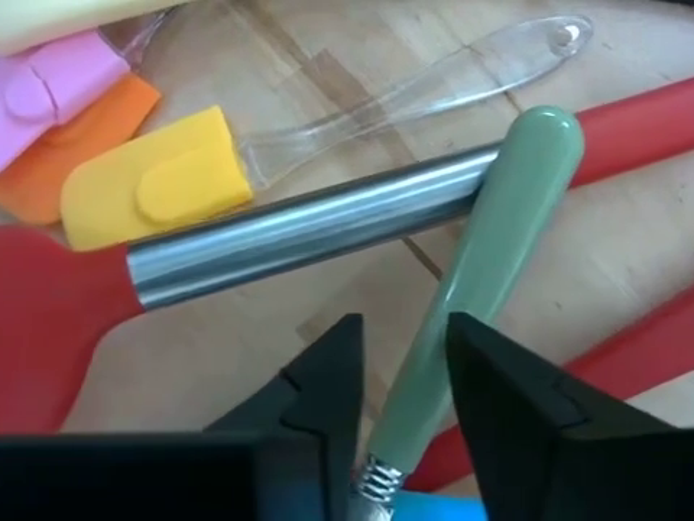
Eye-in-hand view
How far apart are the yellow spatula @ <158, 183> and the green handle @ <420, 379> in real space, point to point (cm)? 10.0
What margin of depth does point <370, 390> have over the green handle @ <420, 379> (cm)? 2.9
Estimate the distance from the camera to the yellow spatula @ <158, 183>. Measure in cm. 15.0
